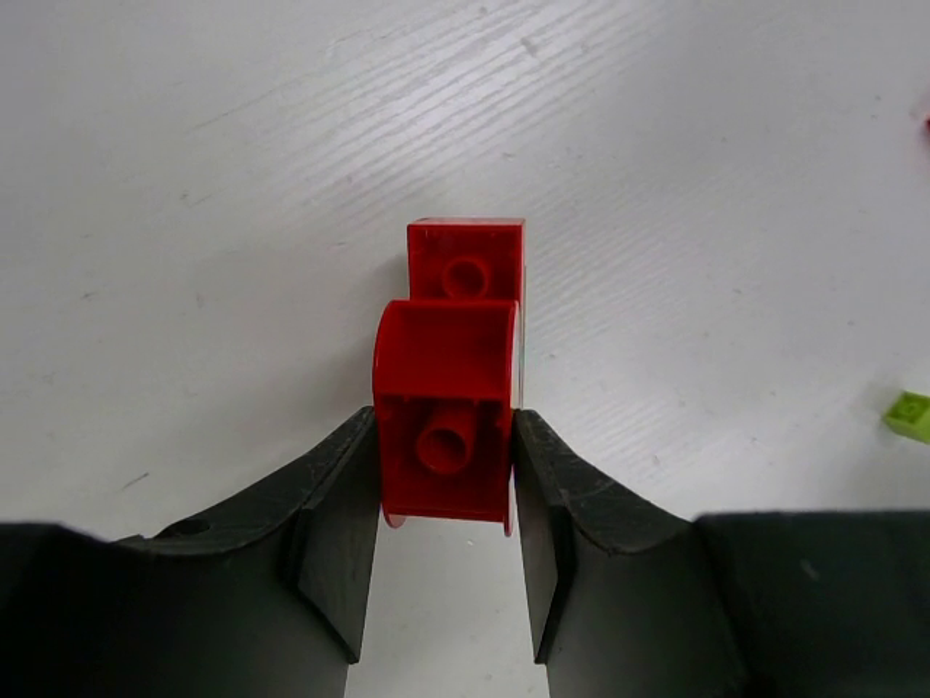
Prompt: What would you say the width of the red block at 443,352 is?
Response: 1.3 inches

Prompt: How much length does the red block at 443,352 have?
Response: 2.1 inches

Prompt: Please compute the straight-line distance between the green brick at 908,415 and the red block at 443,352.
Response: 8.8 inches

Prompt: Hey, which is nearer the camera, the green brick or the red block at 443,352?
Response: The red block

